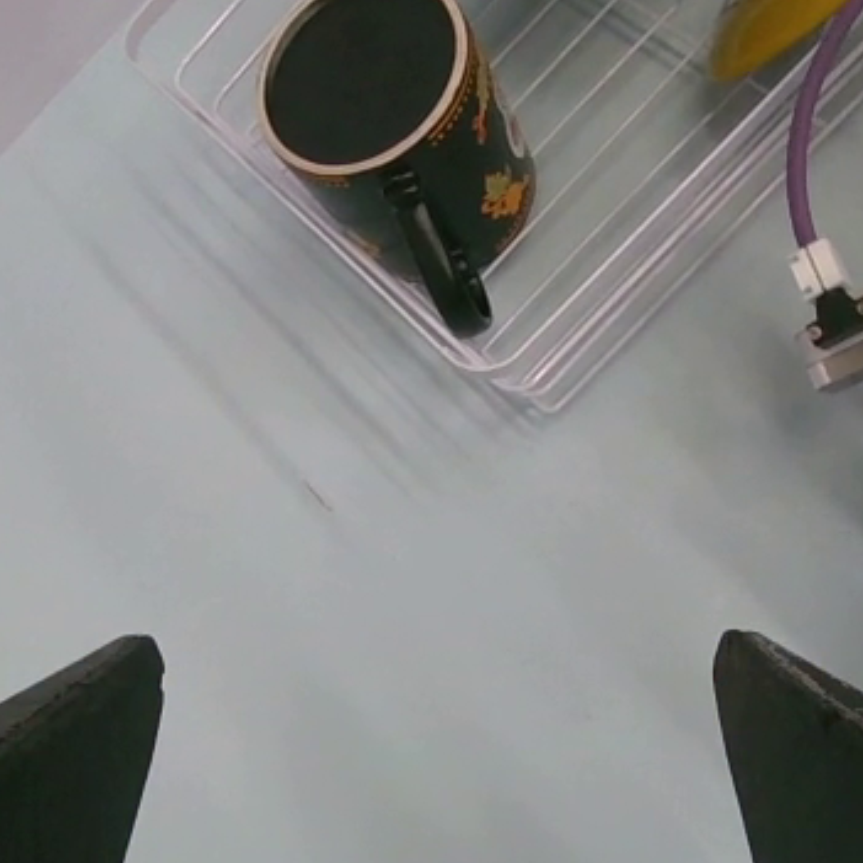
gripper opening for the dark mug at (384, 114): 95 mm
farthest of the dark mug at (384, 114) and the dish rack: The dish rack
longest side of the dark mug at (384, 114): 147 mm
